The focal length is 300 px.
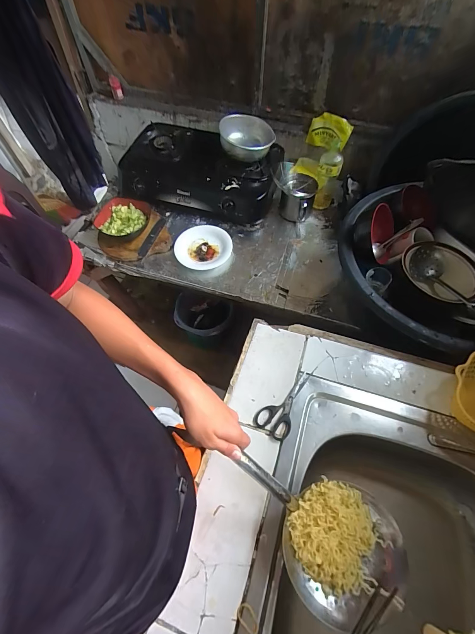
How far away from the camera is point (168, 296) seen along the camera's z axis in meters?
1.547

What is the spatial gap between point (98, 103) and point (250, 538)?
1.759 meters

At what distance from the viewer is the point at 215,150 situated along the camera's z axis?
109.6 centimetres

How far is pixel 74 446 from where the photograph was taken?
8.06 inches

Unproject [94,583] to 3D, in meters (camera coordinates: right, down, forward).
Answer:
(-0.117, 0.217, 0.242)

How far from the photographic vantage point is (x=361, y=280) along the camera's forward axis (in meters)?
0.676

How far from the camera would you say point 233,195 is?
1056 millimetres

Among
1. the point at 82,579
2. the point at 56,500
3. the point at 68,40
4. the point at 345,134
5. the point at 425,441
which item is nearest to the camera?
the point at 56,500

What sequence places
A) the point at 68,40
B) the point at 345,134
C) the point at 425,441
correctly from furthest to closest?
the point at 68,40 > the point at 345,134 > the point at 425,441

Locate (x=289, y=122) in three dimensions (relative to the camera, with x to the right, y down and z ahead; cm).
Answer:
(22.5, -84.9, 129.2)

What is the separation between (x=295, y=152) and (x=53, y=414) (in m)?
1.397

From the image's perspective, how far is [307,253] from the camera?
1.055 meters

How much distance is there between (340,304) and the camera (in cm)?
91.9

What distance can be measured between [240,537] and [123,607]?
233 mm

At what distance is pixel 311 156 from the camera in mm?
1267

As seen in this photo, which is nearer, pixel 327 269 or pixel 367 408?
pixel 367 408

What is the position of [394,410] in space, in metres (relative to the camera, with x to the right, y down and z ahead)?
(0.314, 0.186, 0.592)

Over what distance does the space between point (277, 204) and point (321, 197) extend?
0.560 ft

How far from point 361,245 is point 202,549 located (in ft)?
2.369

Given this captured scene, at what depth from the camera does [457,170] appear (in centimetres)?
68.3

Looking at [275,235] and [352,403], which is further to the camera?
[275,235]

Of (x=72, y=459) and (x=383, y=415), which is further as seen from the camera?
(x=383, y=415)

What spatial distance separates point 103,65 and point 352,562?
186.5 cm
